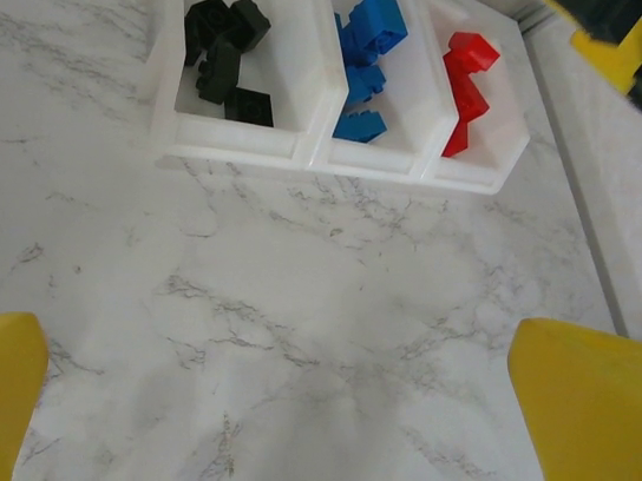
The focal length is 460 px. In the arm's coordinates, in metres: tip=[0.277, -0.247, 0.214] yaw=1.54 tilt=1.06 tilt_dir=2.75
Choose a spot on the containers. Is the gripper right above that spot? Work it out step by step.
Containers: pixel (303, 150)
Where the gripper would land: (82, 380)
Gap right in the image ≈ 0.119 m
Gap up in the image ≈ 0.162 m
Image right, in the arm's axes = (cos(yaw), sin(yaw)) = (cos(1.54), sin(1.54)) = (0.031, 1.000)
Image up, in the arm's axes = (-sin(yaw), cos(yaw)) = (-1.000, 0.031)
Move = gap right × image right + gap up × image up = 0.119 × (0.031, 1.000) + 0.162 × (-1.000, 0.031) = (-0.158, 0.124) m
Target = tip + move = (0.277, -0.247) + (-0.158, 0.124) = (0.119, -0.123) m
Distance to move = √((-0.158)² + 0.124²) = 0.201 m
Lined up (within 0.02 m)? 0.201 ≥ 0.02, so no
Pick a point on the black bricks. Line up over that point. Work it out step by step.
Black bricks: pixel (221, 63)
Where the gripper would land: (82, 380)
Gap right in the image ≈ 0.050 m
Gap up in the image ≈ 0.218 m
Image right, in the arm's axes = (cos(yaw), sin(yaw)) = (cos(1.54), sin(1.54)) = (0.031, 1.000)
Image up, in the arm's axes = (-sin(yaw), cos(yaw)) = (-1.000, 0.031)
Move = gap right × image right + gap up × image up = 0.050 × (0.031, 1.000) + 0.218 × (-1.000, 0.031) = (-0.216, 0.057) m
Target = tip + move = (0.277, -0.247) + (-0.216, 0.057) = (0.061, -0.190) m
Distance to move = √((-0.216)² + 0.057²) = 0.223 m
Already lined up (within 0.02 m)? 0.223 ≥ 0.02, so no
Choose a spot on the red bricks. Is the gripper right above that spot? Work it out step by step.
Red bricks: pixel (466, 86)
Where the gripper would land: (82, 380)
Gap right in the image ≈ 0.289 m
Gap up in the image ≈ 0.272 m
Image right, in the arm's axes = (cos(yaw), sin(yaw)) = (cos(1.54), sin(1.54)) = (0.031, 1.000)
Image up, in the arm's axes = (-sin(yaw), cos(yaw)) = (-1.000, 0.031)
Move = gap right × image right + gap up × image up = 0.289 × (0.031, 1.000) + 0.272 × (-1.000, 0.031) = (-0.263, 0.297) m
Target = tip + move = (0.277, -0.247) + (-0.263, 0.297) = (0.014, 0.050) m
Distance to move = √((-0.263)² + 0.297²) = 0.397 m
Lined up (within 0.02 m)? 0.397 ≥ 0.02, so no
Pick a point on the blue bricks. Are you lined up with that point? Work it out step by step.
Blue bricks: pixel (368, 57)
Where the gripper would land: (82, 380)
Gap right in the image ≈ 0.191 m
Gap up in the image ≈ 0.283 m
Image right, in the arm's axes = (cos(yaw), sin(yaw)) = (cos(1.54), sin(1.54)) = (0.031, 1.000)
Image up, in the arm's axes = (-sin(yaw), cos(yaw)) = (-1.000, 0.031)
Move = gap right × image right + gap up × image up = 0.191 × (0.031, 1.000) + 0.283 × (-1.000, 0.031) = (-0.277, 0.200) m
Target = tip + move = (0.277, -0.247) + (-0.277, 0.200) = (0.000, -0.047) m
Distance to move = √((-0.277)² + 0.200²) = 0.342 m
Lined up (within 0.02 m)? 0.342 ≥ 0.02, so no
